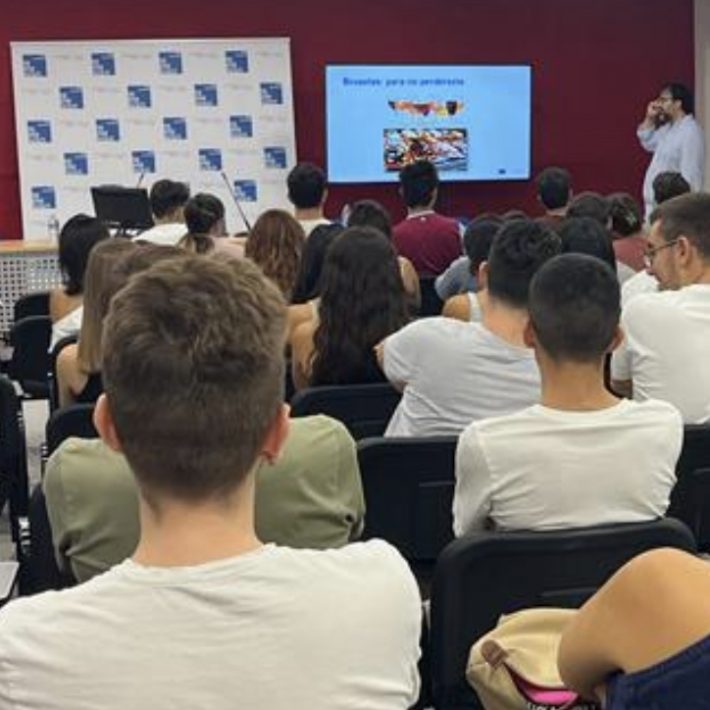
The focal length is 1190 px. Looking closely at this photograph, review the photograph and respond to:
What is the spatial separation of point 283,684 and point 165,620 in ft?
0.45

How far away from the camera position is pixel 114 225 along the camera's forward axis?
7.67 m

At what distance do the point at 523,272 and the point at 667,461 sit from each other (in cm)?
81

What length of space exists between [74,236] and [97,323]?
129 centimetres

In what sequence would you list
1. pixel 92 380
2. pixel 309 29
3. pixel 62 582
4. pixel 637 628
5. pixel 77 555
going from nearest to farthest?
1. pixel 637 628
2. pixel 77 555
3. pixel 62 582
4. pixel 92 380
5. pixel 309 29

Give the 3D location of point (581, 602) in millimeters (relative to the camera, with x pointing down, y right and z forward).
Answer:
(424, 388, 2041)

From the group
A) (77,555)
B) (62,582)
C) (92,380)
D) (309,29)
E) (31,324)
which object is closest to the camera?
(77,555)

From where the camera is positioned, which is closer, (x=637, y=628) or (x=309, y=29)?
(x=637, y=628)

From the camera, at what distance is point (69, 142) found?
895cm

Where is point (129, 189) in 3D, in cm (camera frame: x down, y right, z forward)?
(-108, -147, 778)

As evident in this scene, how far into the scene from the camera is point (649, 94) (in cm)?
1052

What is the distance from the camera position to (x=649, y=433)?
2240 millimetres

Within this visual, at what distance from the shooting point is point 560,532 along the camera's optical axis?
1956 mm

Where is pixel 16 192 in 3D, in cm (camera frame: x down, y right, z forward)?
(-124, -258, 906)

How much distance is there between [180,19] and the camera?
9273mm

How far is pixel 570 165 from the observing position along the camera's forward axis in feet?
34.0

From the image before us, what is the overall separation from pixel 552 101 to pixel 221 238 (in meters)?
5.48

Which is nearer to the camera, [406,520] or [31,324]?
[406,520]

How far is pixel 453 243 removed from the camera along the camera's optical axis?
6.30 meters

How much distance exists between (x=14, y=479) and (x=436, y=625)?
1.99 meters

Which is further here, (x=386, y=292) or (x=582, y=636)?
(x=386, y=292)

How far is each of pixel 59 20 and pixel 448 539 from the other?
292 inches

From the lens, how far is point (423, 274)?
620 cm
